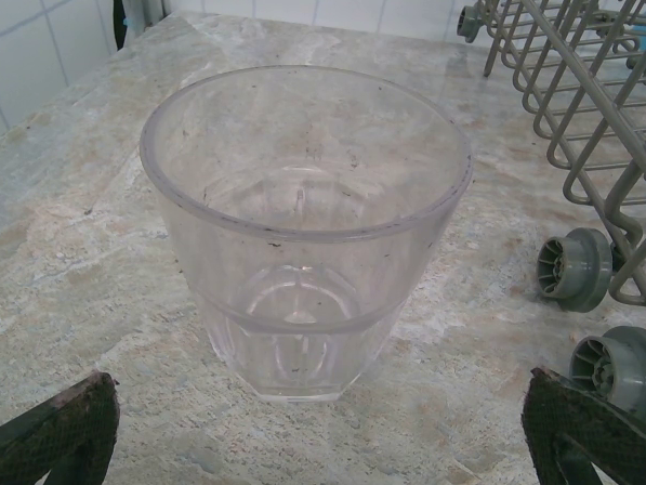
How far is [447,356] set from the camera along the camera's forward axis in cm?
16.8

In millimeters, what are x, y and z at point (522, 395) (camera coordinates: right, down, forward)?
(75, 58, 159)

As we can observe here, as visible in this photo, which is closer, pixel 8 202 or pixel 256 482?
pixel 256 482

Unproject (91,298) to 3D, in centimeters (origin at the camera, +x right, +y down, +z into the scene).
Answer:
(-9.7, 2.3, 17.5)

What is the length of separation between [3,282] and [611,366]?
23.7 cm

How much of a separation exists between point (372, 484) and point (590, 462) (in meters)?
0.072

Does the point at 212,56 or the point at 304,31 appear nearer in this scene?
the point at 212,56

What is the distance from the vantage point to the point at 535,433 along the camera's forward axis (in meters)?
0.091

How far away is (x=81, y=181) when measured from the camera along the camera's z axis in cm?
23.1

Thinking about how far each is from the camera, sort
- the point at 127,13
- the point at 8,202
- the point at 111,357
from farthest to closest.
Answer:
the point at 127,13, the point at 8,202, the point at 111,357

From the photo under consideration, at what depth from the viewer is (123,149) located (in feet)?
0.842

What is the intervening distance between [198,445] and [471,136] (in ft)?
0.853

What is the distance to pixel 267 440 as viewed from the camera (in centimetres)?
13.9

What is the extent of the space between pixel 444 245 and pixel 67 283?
0.578 ft

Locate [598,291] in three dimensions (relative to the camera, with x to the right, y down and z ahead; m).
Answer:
(0.111, 0.020, 0.170)

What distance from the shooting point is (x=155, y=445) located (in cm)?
13.5

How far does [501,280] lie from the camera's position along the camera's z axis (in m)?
0.201

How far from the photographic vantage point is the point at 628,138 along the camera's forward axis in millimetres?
147

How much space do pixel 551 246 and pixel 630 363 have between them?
0.212 feet

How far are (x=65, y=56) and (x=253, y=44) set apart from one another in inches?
6.82

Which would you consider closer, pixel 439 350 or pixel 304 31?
pixel 439 350

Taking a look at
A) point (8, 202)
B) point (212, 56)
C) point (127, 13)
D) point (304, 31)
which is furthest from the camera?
point (127, 13)

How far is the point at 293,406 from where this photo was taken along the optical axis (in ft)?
0.487
